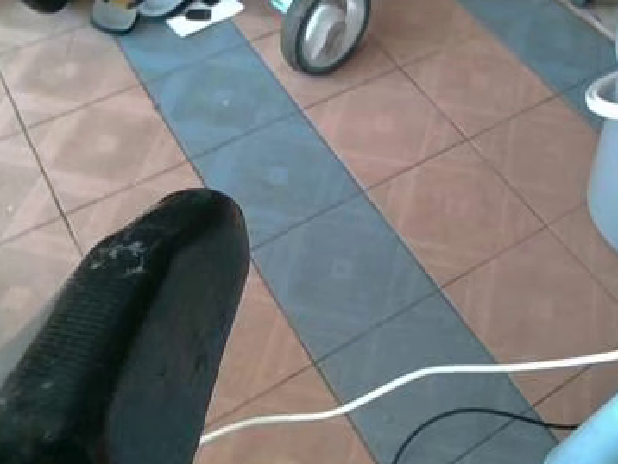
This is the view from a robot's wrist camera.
### Is the point at [494, 435] nearer to the camera than the point at [358, 88], or the other way round? Return JSON.
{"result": "point at [494, 435]"}

### I'd like the distance from the camera to the point at [480, 278]. In m, please. Roughly is fine. Return JSON.
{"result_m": 0.93}

### Looking at this photo, would you say the point at [409, 104] is nearer to the camera than the point at [313, 430]? Return JSON.
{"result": false}

### Give the depth of the point at [315, 463] relative to the camera. In m, please. Roughly is fine. Return JSON.
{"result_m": 0.84}

